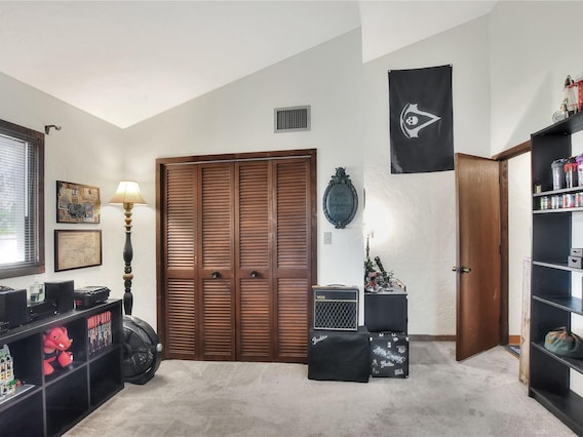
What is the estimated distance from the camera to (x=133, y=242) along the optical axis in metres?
3.37

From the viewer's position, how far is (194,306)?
10.9 feet

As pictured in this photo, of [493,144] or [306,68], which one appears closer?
[306,68]

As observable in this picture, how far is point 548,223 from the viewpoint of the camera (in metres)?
2.62

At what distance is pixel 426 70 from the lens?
156 inches

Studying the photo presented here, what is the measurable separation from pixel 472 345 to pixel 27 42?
4479 millimetres

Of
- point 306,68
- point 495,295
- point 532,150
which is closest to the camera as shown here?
point 532,150

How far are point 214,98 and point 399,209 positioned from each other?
245 cm

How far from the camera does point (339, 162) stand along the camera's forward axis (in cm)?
311

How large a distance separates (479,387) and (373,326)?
3.06ft

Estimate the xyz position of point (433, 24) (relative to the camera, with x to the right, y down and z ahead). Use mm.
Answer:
(1541, -2115, 3688)

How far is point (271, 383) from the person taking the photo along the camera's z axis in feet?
9.17

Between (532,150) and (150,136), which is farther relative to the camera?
(150,136)

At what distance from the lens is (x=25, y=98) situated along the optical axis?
234cm

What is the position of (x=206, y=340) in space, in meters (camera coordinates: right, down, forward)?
(-0.85, 1.21, 3.29)

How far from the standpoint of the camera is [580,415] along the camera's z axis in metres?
2.24

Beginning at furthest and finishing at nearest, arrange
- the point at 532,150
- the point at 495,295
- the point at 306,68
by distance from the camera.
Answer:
the point at 495,295 → the point at 306,68 → the point at 532,150

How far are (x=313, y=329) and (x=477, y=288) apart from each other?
6.12ft

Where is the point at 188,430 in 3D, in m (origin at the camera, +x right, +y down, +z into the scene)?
(-0.67, 1.38, 2.14)

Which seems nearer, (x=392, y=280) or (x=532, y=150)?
(x=532, y=150)

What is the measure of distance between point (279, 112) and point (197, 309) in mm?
2098

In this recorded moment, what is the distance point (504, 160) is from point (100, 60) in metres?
4.00

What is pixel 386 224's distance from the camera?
13.4 feet
